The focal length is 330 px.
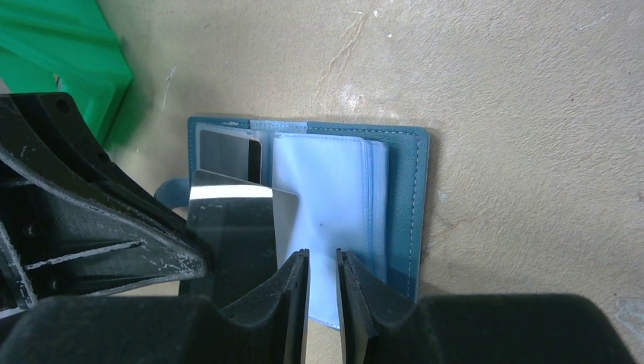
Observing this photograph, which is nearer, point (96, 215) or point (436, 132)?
point (436, 132)

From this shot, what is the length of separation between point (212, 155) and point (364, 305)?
14.6 cm

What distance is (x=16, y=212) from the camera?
0.483 ft

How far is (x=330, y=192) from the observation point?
148 mm

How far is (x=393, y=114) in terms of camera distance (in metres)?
0.139

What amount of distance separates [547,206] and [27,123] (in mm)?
228

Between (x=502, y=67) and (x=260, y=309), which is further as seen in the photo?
(x=502, y=67)

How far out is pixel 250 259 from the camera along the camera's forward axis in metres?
0.169

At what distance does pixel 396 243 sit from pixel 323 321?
0.057 metres

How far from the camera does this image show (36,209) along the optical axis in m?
0.155

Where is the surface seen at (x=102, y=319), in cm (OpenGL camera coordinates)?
(-2.3, -1.4, -3.3)

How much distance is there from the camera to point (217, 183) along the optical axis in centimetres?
17.6

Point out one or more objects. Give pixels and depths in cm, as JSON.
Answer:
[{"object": "pale pocket sheets", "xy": [326, 189], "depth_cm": 14.9}, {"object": "shiny grey rectangle", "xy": [232, 224], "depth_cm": 17.2}]

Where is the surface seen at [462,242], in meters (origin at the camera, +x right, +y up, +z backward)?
(0.052, -0.022, -0.129)

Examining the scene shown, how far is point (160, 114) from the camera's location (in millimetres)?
241

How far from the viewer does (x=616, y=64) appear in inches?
3.80

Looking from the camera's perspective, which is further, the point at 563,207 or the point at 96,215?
the point at 96,215

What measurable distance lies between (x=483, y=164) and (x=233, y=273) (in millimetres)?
129
